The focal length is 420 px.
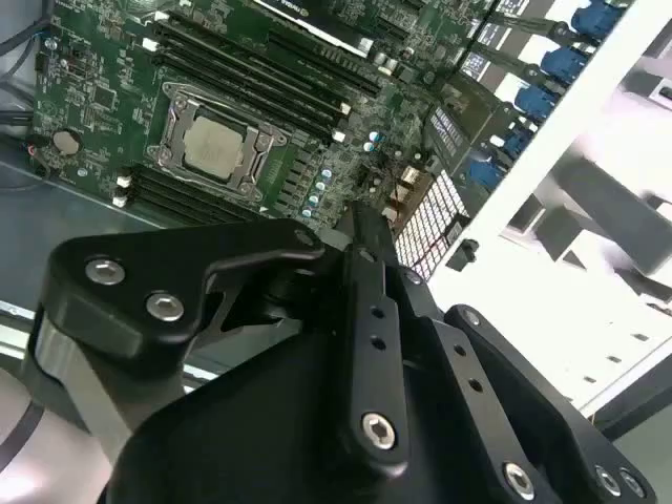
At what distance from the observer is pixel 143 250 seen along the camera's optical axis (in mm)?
84

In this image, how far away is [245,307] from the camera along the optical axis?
0.353 feet

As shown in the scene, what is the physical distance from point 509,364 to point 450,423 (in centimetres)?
3.5

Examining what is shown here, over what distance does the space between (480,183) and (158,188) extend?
27.4 cm

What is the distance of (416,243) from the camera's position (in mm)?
288

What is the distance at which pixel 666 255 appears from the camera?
0.785 feet

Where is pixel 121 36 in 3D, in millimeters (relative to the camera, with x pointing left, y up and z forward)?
(157, 156, 302)

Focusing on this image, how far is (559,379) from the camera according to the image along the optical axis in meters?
0.50

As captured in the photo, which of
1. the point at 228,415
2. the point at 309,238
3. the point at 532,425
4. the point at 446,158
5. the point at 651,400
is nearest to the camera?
the point at 228,415

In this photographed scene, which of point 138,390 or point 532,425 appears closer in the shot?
point 138,390

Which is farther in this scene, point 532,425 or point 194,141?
point 194,141

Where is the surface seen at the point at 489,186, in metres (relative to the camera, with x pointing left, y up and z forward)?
(-0.077, 0.031, 0.206)

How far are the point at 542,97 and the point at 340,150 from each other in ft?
0.58

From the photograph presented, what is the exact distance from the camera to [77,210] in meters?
0.35

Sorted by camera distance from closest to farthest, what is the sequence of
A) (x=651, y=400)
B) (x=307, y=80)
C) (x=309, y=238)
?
(x=309, y=238), (x=307, y=80), (x=651, y=400)

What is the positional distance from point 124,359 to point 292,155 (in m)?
0.29

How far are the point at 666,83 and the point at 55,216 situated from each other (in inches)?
18.71

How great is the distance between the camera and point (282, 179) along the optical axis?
35.8 centimetres

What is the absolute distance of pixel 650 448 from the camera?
1.65 metres

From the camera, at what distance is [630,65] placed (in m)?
0.16

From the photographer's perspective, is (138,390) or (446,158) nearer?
(138,390)

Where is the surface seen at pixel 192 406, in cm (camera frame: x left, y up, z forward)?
(2.2, -2.4, 6.4)
